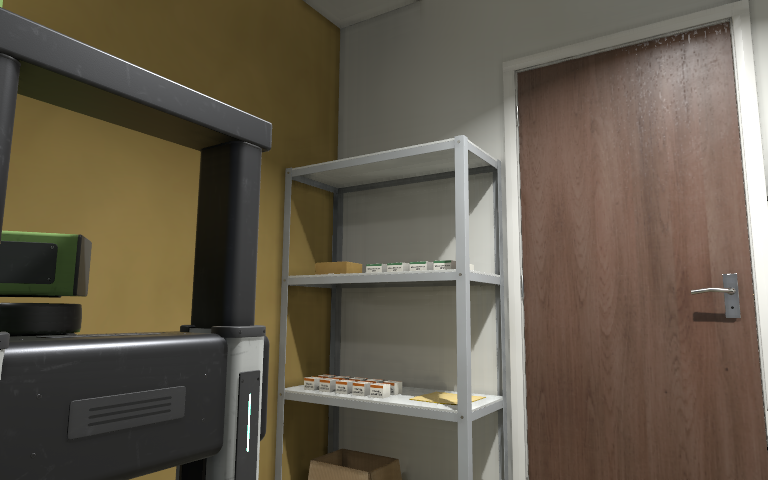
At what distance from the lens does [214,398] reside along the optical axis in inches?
28.17

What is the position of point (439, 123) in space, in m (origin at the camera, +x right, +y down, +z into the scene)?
(0.265, -0.555, 2.456)

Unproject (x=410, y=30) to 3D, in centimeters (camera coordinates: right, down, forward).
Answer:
(13.4, -106.2, 261.3)

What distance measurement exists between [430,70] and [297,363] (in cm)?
154.4

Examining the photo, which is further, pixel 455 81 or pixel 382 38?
pixel 382 38

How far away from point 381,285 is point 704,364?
1.35 meters

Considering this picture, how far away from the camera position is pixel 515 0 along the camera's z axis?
232.0cm

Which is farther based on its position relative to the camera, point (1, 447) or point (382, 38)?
point (382, 38)

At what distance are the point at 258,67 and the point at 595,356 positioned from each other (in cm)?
186.8

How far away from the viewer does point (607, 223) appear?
6.561 feet

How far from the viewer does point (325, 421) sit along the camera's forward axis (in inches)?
100.10

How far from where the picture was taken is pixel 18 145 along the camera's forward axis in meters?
1.48

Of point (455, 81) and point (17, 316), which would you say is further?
point (455, 81)

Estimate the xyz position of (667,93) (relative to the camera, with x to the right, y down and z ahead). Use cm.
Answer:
(106.7, -55.2, 194.1)

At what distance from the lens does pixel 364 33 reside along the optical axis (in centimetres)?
277.4

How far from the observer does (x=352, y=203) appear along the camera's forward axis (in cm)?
268.0

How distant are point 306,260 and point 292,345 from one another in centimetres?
40.9

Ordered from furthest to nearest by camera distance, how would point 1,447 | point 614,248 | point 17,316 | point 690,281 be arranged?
point 614,248
point 690,281
point 17,316
point 1,447

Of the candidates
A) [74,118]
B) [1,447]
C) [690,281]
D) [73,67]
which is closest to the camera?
[1,447]

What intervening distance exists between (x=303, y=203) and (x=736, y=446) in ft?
6.41

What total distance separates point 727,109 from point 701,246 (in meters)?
0.50

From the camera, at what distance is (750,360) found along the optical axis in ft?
5.61

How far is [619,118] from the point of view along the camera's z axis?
202.2cm
